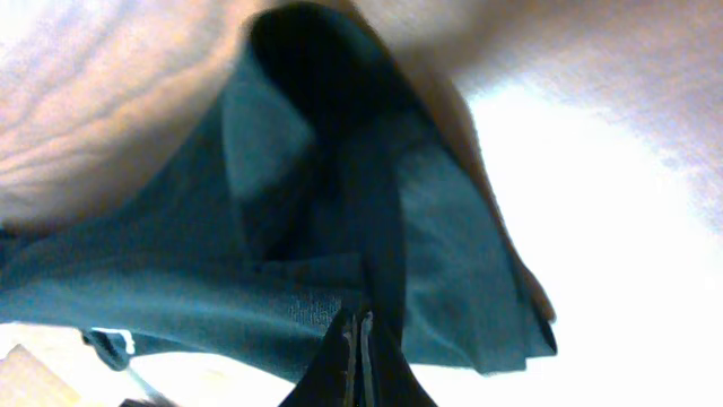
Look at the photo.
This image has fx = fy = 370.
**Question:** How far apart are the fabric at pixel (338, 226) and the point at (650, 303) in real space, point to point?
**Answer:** It comes to 12.9 cm.

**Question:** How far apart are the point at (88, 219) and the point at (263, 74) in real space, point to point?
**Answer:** It comes to 26.7 cm.

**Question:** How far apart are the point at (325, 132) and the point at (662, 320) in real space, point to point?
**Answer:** It comes to 15.3 cm.

